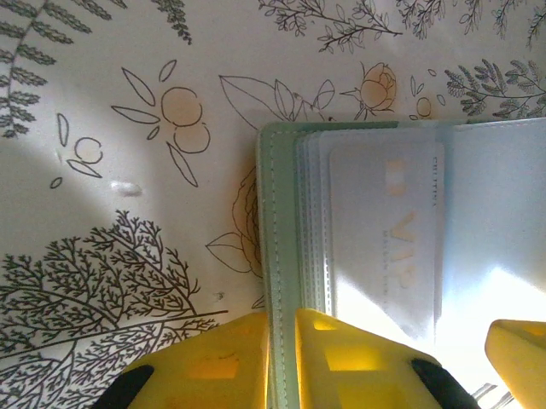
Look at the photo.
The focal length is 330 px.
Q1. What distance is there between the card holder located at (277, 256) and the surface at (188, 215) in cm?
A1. 2.8 cm

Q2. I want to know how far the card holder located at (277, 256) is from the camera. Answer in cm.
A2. 9.6 cm

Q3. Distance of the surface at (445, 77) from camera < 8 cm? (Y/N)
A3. N

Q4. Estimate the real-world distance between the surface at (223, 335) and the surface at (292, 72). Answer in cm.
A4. 7.6 cm

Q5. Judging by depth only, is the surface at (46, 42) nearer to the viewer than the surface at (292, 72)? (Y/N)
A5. Y

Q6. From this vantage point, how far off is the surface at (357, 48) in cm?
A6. 11.3 cm

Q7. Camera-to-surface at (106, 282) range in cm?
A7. 8.0 cm

